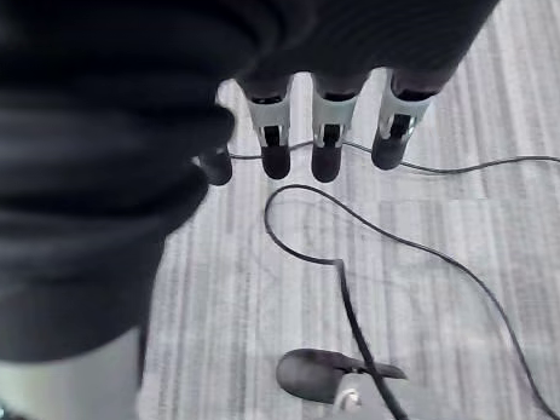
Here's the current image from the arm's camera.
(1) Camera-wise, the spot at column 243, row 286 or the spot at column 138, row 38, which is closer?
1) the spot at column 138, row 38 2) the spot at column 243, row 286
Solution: 1) the spot at column 138, row 38
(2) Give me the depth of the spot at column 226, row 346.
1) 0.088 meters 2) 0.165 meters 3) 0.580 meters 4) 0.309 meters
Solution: 3) 0.580 meters
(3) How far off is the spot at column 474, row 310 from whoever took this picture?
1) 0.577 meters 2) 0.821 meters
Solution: 1) 0.577 meters
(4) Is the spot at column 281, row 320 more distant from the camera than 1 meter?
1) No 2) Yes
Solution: 1) No
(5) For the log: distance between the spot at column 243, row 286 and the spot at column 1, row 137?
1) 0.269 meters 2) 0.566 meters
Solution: 2) 0.566 meters
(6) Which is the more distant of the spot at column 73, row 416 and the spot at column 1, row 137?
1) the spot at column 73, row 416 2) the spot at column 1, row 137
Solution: 1) the spot at column 73, row 416
